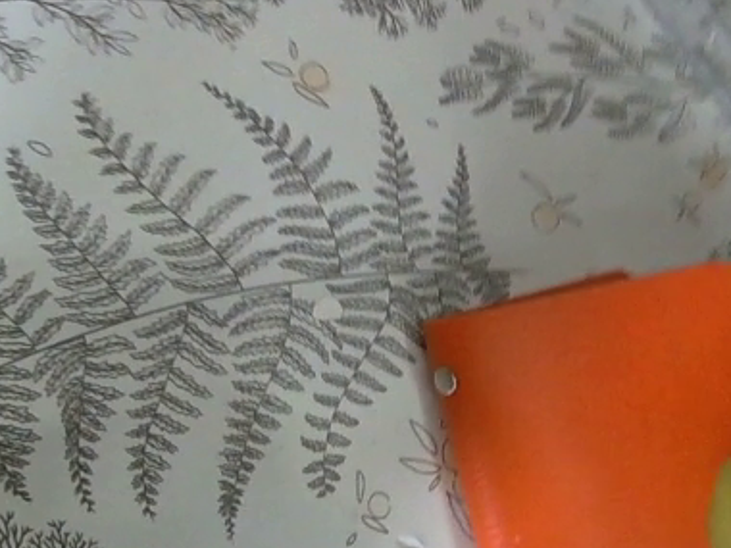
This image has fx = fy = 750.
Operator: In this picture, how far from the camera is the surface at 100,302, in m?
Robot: The surface at 100,302 lies at roughly 0.160 m from the camera.
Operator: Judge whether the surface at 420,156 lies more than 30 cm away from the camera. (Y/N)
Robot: N
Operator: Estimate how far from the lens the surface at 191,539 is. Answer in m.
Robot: In this image, the depth of the surface at 191,539 is roughly 0.162 m.
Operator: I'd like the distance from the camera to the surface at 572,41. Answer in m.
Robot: From where the picture was taken, the surface at 572,41 is about 0.219 m away.
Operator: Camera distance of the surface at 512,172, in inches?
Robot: The surface at 512,172 lies at roughly 8.1 in from the camera.
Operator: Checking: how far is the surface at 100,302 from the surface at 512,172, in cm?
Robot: Going straight from the surface at 100,302 to the surface at 512,172 covers 11.2 cm.
